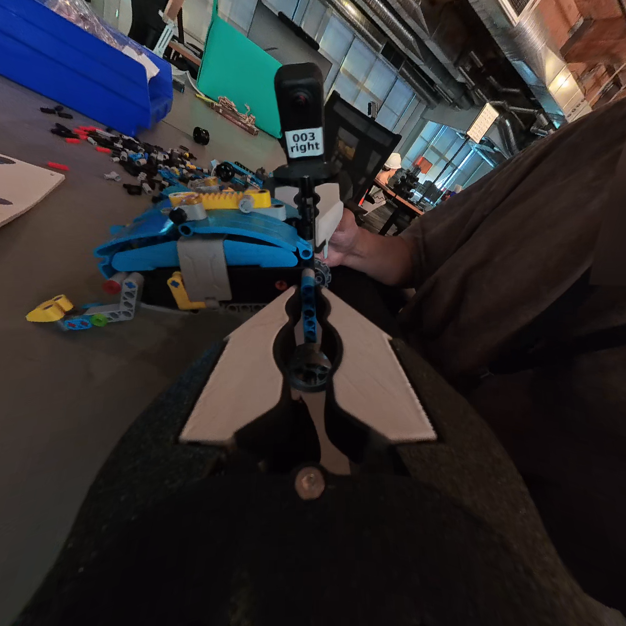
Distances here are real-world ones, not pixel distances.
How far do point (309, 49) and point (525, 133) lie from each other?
4.323 meters

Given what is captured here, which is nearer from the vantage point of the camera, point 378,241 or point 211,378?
point 211,378

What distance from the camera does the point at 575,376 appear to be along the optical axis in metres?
0.248

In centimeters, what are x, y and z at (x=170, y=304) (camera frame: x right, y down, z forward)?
(-8.5, -0.5, 15.5)

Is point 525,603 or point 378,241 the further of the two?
point 378,241

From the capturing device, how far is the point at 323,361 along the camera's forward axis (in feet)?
0.459

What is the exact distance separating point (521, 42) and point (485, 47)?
5.565 ft

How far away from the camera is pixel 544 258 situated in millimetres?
290

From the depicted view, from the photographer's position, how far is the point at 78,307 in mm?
176

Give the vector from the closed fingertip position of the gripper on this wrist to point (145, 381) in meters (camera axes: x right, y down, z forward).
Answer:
(-0.106, 0.057, 0.013)

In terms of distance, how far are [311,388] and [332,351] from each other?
0.148 ft

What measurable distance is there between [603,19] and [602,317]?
5350mm

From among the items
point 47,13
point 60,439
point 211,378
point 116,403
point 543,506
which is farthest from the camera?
point 47,13

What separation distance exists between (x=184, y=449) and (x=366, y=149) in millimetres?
1610

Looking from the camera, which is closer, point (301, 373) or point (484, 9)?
point (301, 373)

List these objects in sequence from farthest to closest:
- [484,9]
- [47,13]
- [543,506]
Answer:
1. [484,9]
2. [47,13]
3. [543,506]

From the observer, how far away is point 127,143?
384mm

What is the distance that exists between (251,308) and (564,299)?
1.029 feet

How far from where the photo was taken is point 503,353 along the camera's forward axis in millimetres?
311

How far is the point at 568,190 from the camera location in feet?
0.980

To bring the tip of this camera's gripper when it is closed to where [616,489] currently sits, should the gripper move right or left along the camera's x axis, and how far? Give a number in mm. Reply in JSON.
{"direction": "right", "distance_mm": 248}

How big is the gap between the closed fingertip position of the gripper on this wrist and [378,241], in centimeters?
33.5

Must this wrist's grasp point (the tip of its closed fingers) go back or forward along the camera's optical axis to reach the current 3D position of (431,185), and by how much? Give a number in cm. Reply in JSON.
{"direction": "forward", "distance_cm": 398.9}

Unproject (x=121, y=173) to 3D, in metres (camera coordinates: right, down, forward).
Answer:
(-0.240, -0.175, 0.329)

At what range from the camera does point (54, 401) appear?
136 mm

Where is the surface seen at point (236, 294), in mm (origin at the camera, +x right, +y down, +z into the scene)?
(-44, -10, 151)

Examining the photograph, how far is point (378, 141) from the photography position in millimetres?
1339
